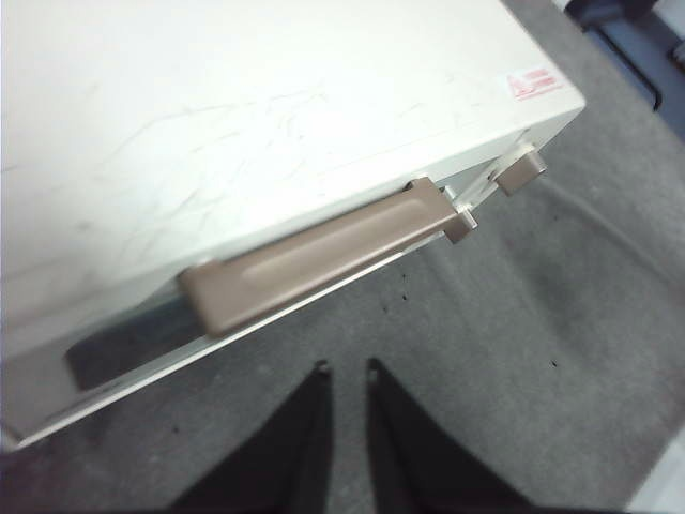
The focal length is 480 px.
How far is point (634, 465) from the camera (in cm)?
45.4
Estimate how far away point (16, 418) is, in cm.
22.8
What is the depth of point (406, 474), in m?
0.073
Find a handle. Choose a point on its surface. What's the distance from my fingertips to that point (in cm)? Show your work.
Where the fingertips would meet: pixel (354, 374), depth ≈ 12.3 cm
Handle: pixel (233, 293), depth ≈ 18.1 cm
Ahead = object depth - fingertip depth = 18.1 - 12.3 = 5.8 cm
Right of the fingertips ≈ -4.4 cm
Down from the fingertips ≈ -1.6 cm
Total distance = √(ahead² + right² + down²) = √(5.8² + (-4.4)² + (-1.6)²) = 7.5 cm
